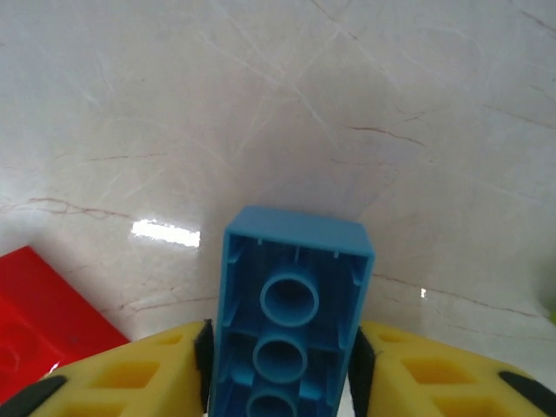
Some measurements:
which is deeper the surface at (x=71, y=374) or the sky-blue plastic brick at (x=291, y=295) the sky-blue plastic brick at (x=291, y=295)
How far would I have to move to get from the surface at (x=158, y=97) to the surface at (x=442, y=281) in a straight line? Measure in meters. 0.091m
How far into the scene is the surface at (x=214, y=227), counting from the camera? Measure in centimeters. 9.7cm
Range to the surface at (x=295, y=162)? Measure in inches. 3.5in
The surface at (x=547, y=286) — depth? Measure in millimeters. 89mm
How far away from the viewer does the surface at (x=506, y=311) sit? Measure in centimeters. 9.2cm
